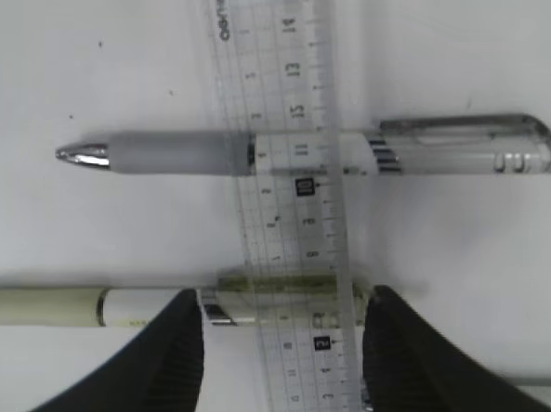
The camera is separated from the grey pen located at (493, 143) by 12.2 centimetres.
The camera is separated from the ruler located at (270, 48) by 11.6 centimetres.
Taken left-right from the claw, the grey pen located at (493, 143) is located 5.7 centimetres to the right.
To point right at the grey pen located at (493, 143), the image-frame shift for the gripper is up.
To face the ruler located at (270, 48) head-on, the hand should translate 0.2 centimetres to the left and 6.1 centimetres up.
